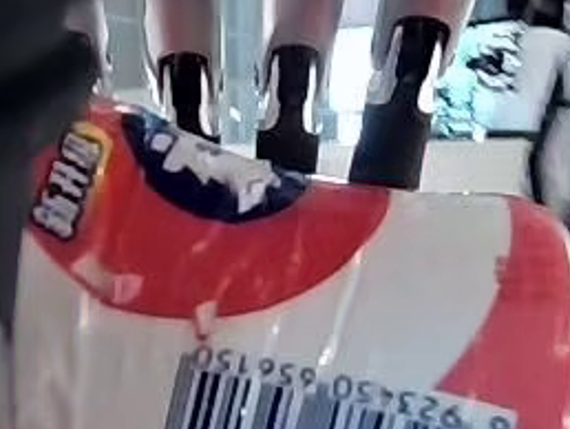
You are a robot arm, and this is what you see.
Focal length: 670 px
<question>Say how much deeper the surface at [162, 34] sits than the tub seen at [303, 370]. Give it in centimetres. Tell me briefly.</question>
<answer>About 5.7 centimeters further away.</answer>
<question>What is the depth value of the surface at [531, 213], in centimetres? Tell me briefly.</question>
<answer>Maybe 11.6 centimeters.</answer>
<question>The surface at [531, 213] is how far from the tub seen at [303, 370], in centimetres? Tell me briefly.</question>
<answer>Somewhere around 4.5 centimeters.</answer>
